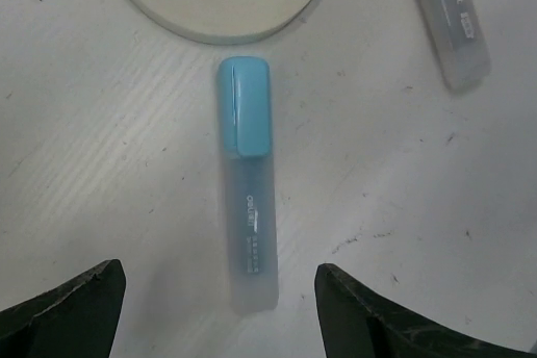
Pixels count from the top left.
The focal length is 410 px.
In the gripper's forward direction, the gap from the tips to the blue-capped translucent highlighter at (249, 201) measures 0.05 meters.
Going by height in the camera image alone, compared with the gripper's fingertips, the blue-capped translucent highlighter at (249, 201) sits higher.
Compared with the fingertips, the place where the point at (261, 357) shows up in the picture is lower.
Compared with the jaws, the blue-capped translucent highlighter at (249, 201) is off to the right.
